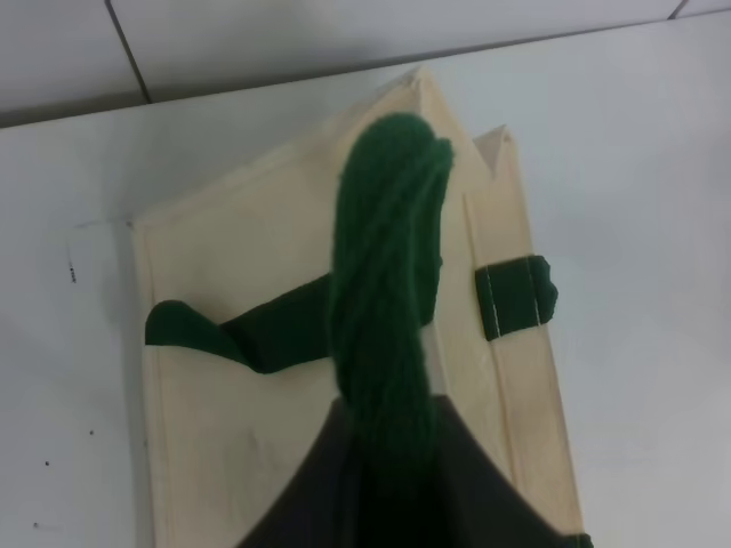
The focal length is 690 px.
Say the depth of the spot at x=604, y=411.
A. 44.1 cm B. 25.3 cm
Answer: A.
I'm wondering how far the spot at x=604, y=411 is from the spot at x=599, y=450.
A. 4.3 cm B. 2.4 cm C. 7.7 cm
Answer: B.
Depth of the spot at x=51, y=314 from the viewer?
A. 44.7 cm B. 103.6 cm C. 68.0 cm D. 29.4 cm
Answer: A.
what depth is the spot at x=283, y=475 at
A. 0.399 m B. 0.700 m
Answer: A.
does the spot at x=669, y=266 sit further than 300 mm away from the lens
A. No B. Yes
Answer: B.
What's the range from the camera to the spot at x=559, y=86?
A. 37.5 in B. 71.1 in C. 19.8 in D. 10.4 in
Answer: C.
